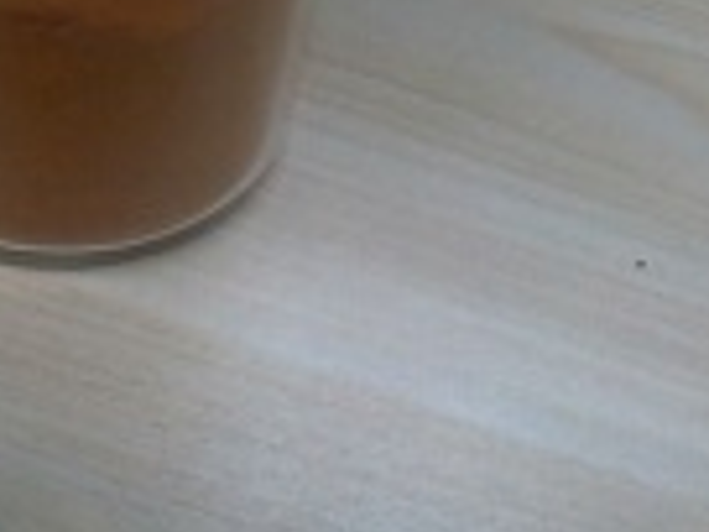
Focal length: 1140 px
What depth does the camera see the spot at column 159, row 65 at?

Around 14.0cm.

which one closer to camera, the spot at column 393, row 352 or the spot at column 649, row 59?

The spot at column 393, row 352.

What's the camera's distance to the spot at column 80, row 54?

Around 13.4cm.

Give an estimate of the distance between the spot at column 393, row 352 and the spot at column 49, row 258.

Around 5.3cm.

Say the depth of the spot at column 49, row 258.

Around 16.6cm.

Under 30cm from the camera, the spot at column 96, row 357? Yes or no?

Yes.

